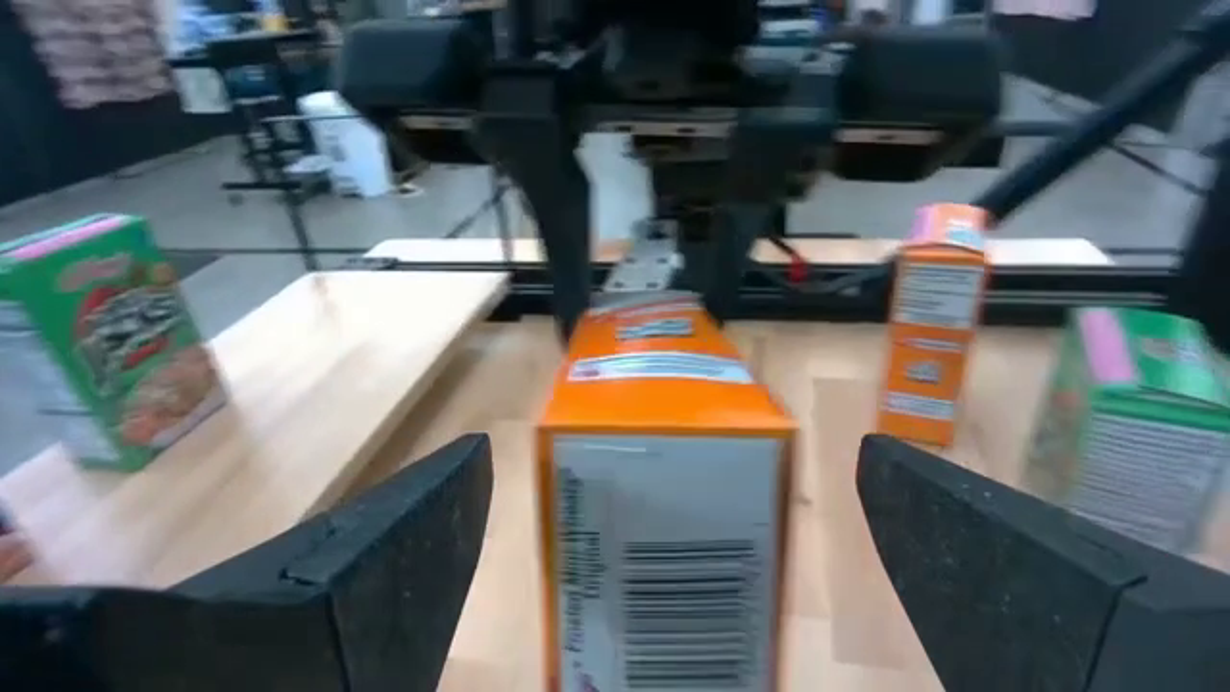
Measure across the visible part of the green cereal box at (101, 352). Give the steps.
Physical span ≈ 12.7 cm
Edge pixels: (50, 232), (148, 462)
Apparent span = √((148 − 50)² + (462 − 232)²) = 250 px
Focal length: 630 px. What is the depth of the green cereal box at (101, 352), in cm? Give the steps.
Depth = focal length × physical span / apparent span = 630 × 12.7 / 250 = 32.0 cm
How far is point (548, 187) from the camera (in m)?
0.181
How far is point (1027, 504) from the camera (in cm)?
7.7
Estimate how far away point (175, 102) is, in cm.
491.1
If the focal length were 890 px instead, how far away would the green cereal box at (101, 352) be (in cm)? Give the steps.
Depth = focal length × physical span / apparent span = 890 × 12.7 / 250 = 45.2 cm
